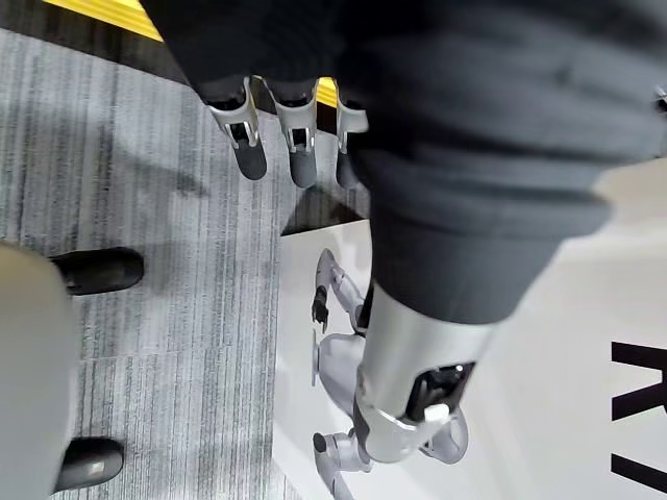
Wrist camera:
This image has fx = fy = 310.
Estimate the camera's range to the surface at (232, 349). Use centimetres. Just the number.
59.8
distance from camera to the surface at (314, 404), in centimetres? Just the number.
52.4
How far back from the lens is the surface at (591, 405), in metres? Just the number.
0.213
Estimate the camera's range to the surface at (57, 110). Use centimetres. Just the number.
47.1
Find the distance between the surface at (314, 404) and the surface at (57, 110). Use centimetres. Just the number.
60.9
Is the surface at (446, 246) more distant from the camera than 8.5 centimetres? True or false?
false
